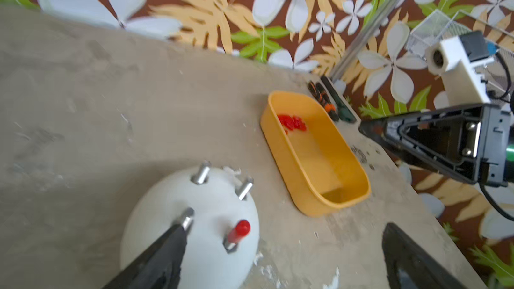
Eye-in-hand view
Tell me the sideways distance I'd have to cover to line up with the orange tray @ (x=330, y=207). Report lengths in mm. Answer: Right: 66 mm
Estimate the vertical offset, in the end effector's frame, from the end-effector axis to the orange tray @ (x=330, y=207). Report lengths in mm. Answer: Down: 173 mm
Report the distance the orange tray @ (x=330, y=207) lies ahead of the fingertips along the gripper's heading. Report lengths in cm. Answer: 16.7 cm
